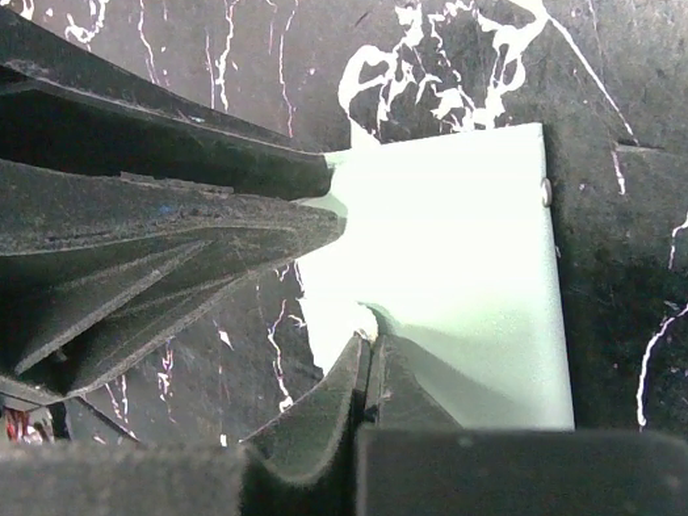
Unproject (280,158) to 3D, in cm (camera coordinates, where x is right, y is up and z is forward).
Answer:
(-1.6, 2.5, 14.8)

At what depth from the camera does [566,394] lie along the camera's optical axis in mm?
138

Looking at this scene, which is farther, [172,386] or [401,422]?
[172,386]

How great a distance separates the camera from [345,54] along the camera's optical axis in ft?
0.528

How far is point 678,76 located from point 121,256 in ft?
0.394

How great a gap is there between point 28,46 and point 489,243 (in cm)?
10.3

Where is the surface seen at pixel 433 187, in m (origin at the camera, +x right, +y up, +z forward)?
(0.023, 0.018, 0.142)

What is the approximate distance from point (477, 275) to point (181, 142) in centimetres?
7.6

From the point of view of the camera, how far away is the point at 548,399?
137mm

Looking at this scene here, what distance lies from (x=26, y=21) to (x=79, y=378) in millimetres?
78

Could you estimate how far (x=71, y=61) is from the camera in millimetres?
119

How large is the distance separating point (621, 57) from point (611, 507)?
0.367 ft

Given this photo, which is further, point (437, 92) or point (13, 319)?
point (437, 92)

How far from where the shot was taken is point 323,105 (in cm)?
17.1

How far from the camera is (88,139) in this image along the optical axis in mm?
127

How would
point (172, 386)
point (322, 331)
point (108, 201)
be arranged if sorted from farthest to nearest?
1. point (172, 386)
2. point (322, 331)
3. point (108, 201)

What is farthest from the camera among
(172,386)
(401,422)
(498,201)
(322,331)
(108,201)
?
(172,386)

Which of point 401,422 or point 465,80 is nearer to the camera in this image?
point 401,422

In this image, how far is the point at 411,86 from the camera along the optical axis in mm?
150

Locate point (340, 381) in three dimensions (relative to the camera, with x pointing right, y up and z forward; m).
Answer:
(0.000, -0.024, 0.109)

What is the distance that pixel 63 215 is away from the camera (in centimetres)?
10.1

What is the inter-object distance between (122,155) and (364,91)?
65mm

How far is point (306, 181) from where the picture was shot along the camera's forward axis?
6.15 inches
